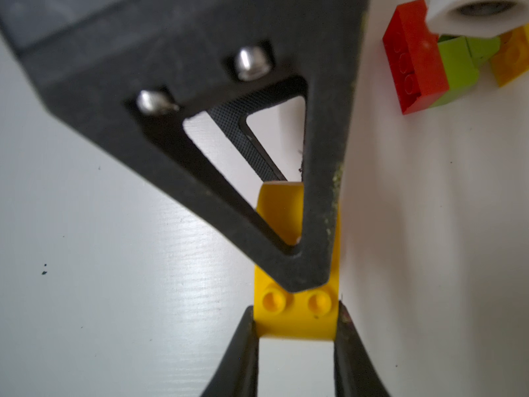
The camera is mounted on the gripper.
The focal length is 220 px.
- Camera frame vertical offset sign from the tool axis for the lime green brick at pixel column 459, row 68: Up.
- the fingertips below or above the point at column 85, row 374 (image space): Above.
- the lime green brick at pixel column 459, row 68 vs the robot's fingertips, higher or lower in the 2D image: Higher.
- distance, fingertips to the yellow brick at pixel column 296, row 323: 14mm.
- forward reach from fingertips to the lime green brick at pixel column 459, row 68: 112mm.
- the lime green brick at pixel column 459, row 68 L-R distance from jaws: 114mm to the right.
